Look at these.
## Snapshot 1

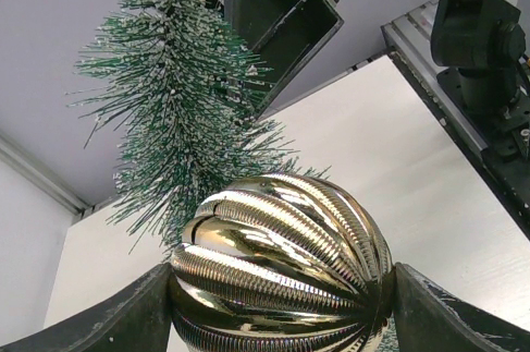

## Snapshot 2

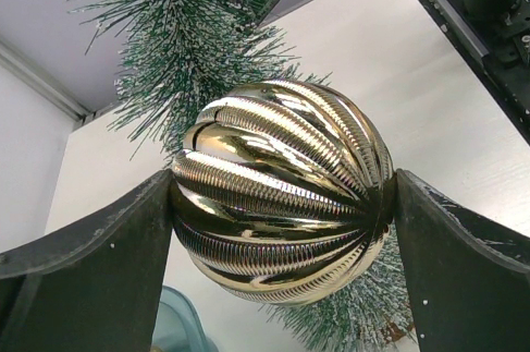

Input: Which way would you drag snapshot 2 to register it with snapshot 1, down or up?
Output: Down.
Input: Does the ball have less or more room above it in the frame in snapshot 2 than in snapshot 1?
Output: Less.
